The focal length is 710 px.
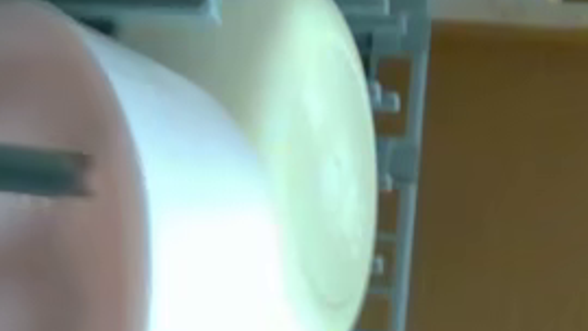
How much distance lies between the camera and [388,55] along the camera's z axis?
520 mm

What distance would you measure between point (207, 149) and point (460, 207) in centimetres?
56.8

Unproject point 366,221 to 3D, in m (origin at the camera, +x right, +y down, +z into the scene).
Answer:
(0.038, 0.028, 0.355)

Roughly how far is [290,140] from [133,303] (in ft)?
0.357

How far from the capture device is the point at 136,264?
0.162 meters

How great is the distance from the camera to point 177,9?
218 millimetres

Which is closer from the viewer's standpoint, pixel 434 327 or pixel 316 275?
pixel 316 275

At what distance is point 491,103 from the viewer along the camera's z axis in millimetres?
724

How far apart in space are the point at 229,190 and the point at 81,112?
45 mm

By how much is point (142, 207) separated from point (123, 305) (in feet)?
0.072

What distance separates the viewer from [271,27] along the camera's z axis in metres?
0.261

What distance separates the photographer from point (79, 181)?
0.161 m

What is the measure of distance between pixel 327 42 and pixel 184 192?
5.86 inches

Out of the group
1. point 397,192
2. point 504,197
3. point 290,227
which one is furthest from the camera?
point 504,197

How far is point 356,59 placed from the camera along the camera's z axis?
0.350m

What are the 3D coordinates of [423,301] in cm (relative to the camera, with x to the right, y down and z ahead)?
(13.5, 14.0, 72.6)

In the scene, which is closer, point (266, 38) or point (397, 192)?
point (266, 38)

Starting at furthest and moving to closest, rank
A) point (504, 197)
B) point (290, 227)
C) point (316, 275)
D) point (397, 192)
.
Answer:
point (504, 197), point (397, 192), point (316, 275), point (290, 227)

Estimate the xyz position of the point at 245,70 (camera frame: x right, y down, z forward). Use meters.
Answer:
(-0.016, -0.033, 0.247)

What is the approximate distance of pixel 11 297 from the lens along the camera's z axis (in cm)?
18.4

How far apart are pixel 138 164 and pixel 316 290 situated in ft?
0.441

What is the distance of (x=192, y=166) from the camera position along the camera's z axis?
0.595 ft
